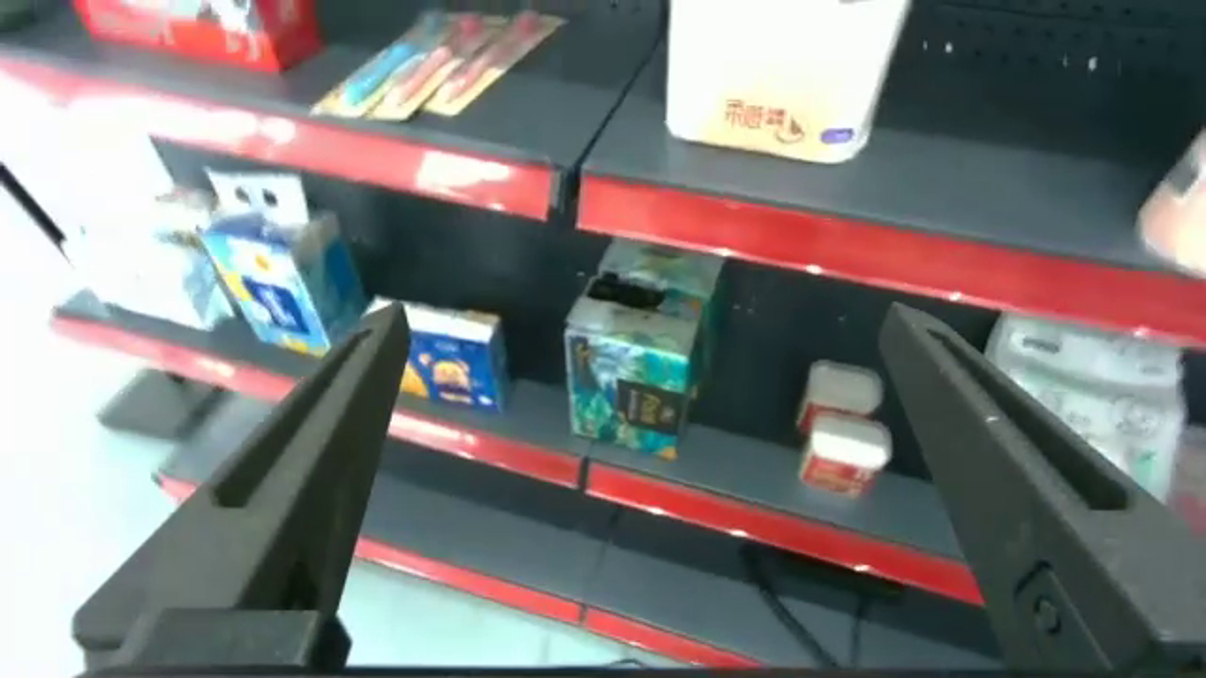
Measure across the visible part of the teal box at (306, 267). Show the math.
Real size ≈ 15.6 cm
Edge pixels: (237, 302), (345, 248)
Apparent size = sqrt((345 - 237)^2 + (302 - 248)^2) = 121 px
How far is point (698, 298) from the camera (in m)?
0.662
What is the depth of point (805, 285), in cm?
77.1
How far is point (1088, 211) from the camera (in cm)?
43.8
